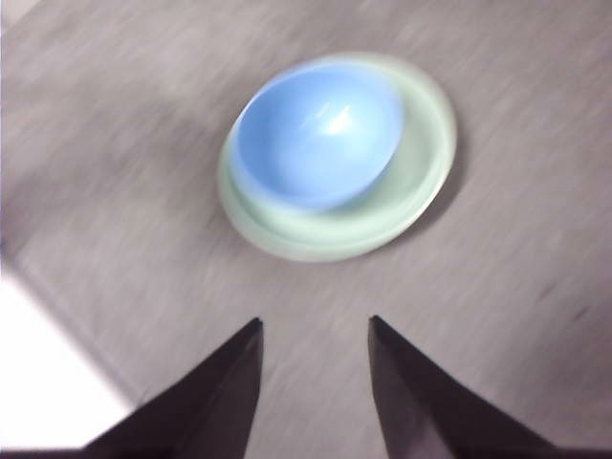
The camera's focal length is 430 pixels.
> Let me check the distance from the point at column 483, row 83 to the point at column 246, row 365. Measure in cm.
36.9 cm.
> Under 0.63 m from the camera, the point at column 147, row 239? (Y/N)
Y.
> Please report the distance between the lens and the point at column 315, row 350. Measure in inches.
12.8 in.
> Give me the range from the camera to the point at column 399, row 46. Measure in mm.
428 mm.
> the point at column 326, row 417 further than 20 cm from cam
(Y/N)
Y.
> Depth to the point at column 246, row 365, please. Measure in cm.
9.9 cm.
